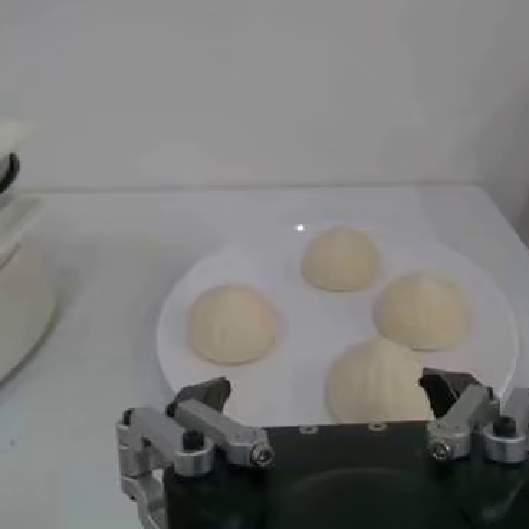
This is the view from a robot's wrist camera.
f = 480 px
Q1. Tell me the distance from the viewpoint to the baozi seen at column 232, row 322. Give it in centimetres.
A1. 43.4 centimetres from the camera.

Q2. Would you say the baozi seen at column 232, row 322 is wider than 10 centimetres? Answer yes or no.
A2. no

